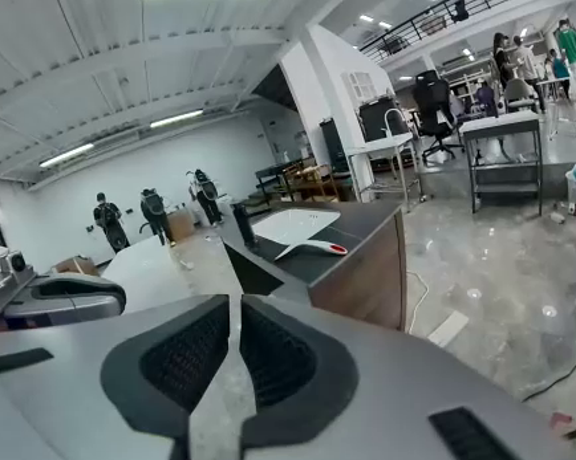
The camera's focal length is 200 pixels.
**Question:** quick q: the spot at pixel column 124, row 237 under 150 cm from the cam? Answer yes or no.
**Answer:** No.

